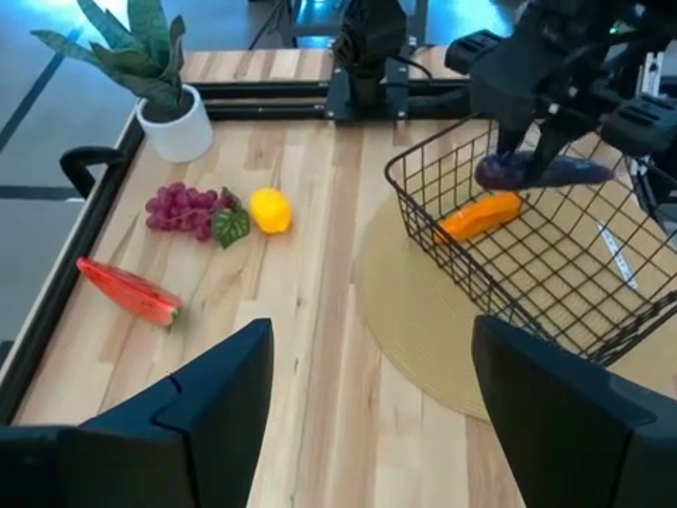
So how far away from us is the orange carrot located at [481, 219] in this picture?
56.3 cm
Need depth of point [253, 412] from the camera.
8.6 cm
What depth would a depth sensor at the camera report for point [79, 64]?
248.9 cm
